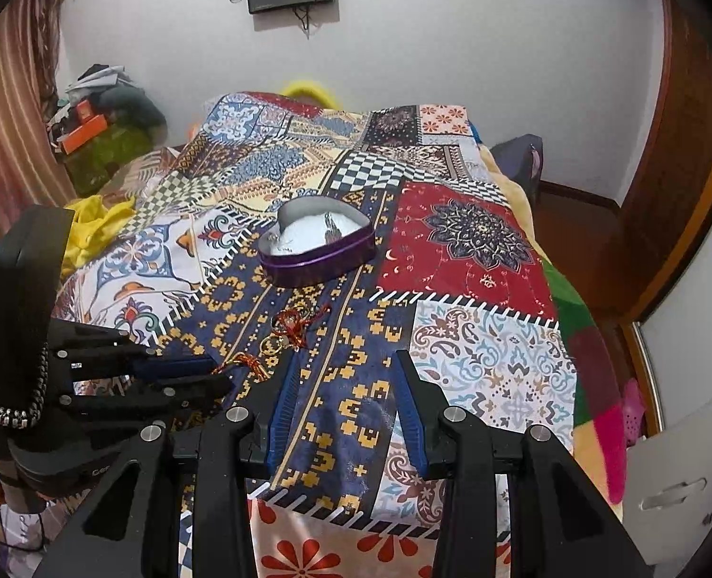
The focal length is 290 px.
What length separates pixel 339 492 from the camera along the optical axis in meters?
0.125

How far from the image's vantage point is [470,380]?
16.3cm

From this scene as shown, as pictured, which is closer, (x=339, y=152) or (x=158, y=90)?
(x=339, y=152)

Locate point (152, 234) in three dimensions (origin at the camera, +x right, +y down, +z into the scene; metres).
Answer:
(-0.225, -0.061, 0.265)

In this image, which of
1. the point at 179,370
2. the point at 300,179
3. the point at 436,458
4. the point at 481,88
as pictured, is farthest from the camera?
the point at 481,88

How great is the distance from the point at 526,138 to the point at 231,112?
1277 millimetres

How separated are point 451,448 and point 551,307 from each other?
0.201 meters

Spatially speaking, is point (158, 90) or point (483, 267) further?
point (158, 90)

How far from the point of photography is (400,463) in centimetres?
13.7

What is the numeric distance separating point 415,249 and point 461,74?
53.10 inches

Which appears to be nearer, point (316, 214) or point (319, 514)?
point (319, 514)

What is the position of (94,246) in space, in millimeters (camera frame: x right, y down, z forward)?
(-559, -90, 437)

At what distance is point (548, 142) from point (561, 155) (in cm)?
13.2

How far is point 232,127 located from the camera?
576 mm

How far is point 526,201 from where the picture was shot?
465 mm

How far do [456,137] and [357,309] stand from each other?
1.955ft

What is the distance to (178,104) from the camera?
1.217 meters

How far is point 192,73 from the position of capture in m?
1.084

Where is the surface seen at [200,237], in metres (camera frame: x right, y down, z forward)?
(-0.168, -0.056, 0.283)

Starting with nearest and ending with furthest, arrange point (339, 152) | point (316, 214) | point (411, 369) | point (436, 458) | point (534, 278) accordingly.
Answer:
1. point (436, 458)
2. point (411, 369)
3. point (534, 278)
4. point (316, 214)
5. point (339, 152)

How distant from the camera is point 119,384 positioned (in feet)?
0.505

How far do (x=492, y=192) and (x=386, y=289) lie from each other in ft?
0.953

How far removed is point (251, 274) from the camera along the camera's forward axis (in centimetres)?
26.0
